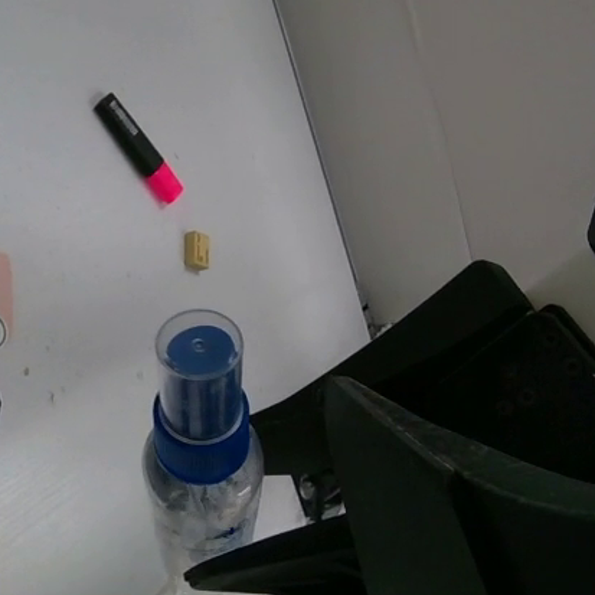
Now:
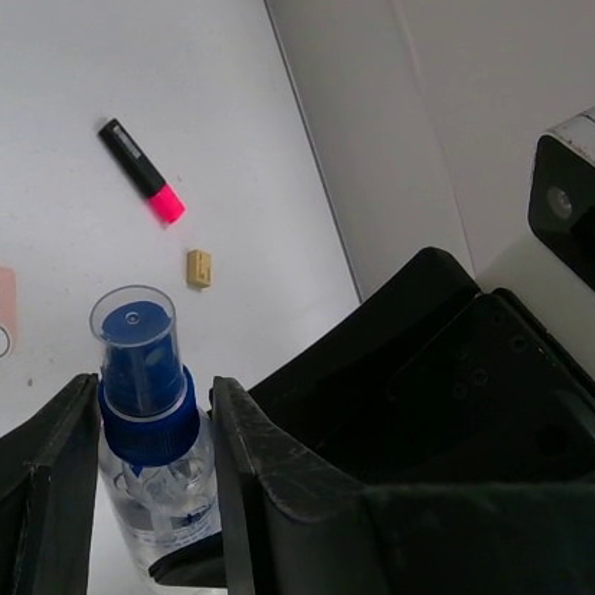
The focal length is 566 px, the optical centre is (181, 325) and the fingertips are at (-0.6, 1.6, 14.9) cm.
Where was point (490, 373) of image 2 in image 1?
[539, 394]
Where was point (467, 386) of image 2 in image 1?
[513, 404]
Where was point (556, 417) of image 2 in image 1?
out of view
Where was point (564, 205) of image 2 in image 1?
out of view
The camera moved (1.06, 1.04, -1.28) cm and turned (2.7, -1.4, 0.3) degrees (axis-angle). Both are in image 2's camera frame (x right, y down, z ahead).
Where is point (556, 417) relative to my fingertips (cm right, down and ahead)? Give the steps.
In image 1: out of view, so can't triangulate
Estimated depth ≈ 14.0 cm
Right of the camera = (x − centre x) × depth / focal length = (556 − 181) × 14.0 / 566 = 9.3 cm
Down from the camera = (y − centre y) × depth / focal length = (417 − 325) × 14.0 / 566 = 2.3 cm
Offset = (right, down, depth) − fingertips = (9.3, 2.3, 14.0) − (-0.6, 1.6, 14.9) = (9.9, 0.7, -0.9) cm
Between the fingers? no
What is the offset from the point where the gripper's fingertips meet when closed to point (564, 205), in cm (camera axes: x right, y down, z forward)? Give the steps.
In image 1: out of view, so can't triangulate
Estimated depth ≈ 14.9 cm
Right of the camera = (x − centre x) × depth / focal length = (564 − 181) × 14.9 / 566 = 10.1 cm
Down from the camera = (y − centre y) × depth / focal length = (205 − 325) × 14.9 / 566 = -3.2 cm
Offset = (right, down, depth) − fingertips = (10.1, -3.2, 14.9) − (-0.6, 1.6, 14.9) = (10.7, -4.8, 0.0) cm
Between the fingers? no
